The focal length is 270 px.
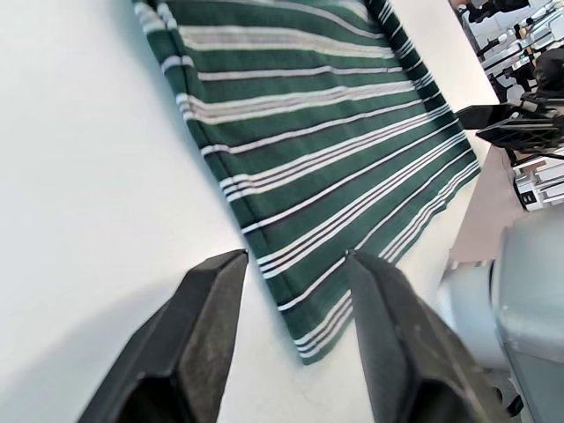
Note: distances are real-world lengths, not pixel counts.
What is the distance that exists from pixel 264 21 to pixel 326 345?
193mm

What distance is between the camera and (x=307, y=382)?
13.2 cm

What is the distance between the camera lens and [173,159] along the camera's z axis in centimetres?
11.6

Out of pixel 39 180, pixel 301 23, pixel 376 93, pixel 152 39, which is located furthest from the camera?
pixel 376 93

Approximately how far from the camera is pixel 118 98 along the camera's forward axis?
0.109m

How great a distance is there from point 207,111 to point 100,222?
70 millimetres

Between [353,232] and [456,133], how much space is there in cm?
28.3

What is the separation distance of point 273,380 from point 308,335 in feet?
0.086

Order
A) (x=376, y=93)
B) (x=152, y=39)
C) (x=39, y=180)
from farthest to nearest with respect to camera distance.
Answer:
1. (x=376, y=93)
2. (x=152, y=39)
3. (x=39, y=180)

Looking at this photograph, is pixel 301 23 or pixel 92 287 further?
pixel 301 23

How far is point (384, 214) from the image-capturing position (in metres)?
0.212

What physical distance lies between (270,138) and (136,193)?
0.079m

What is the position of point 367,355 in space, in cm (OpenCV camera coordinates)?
(2.2, 3.5, 7.5)

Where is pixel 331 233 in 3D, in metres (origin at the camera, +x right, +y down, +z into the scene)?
(0.027, 0.003, 0.165)

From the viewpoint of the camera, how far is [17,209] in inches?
3.22

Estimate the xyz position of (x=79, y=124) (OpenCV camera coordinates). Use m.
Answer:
(-0.076, -0.038, 0.097)

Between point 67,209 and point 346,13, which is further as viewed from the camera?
point 346,13

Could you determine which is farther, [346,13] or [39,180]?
[346,13]

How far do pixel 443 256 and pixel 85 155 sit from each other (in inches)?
11.42

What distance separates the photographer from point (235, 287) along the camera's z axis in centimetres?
8.6

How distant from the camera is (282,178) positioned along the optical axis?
150 millimetres

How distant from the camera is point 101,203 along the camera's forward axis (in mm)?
96

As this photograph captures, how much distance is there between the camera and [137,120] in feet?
0.364
